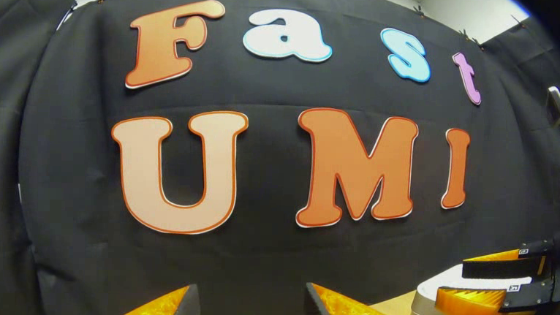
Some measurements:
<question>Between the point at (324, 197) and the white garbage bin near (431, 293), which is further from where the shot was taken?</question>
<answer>The point at (324, 197), it's more distant.</answer>
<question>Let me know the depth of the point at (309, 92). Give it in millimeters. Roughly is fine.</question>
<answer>The depth is 550 millimetres.</answer>
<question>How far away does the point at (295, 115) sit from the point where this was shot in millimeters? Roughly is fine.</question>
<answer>531 millimetres from the camera.</answer>
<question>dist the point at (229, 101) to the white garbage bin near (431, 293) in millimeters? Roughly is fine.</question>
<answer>Roughly 591 millimetres.</answer>
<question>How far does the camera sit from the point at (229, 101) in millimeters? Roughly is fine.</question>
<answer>Around 506 millimetres.</answer>
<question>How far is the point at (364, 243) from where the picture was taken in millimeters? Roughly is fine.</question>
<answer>Close to 558 millimetres.</answer>
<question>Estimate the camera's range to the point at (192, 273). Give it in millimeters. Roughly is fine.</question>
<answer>About 453 millimetres.</answer>
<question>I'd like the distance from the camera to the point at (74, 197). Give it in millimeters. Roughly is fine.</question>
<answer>The camera is 376 millimetres from the point at (74, 197).</answer>
